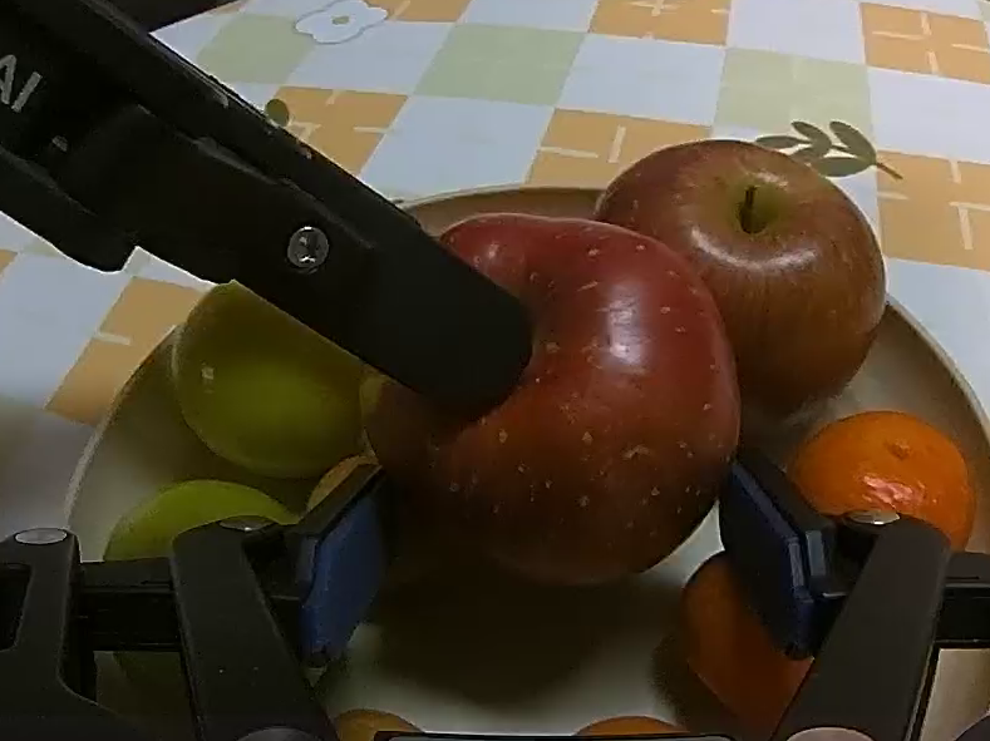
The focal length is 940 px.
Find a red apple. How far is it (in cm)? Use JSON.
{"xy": [602, 459], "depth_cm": 11.8}
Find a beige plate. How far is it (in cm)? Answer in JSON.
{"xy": [463, 652], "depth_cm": 17.4}
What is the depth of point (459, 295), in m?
0.12
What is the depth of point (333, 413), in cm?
18.5
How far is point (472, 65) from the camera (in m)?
0.35
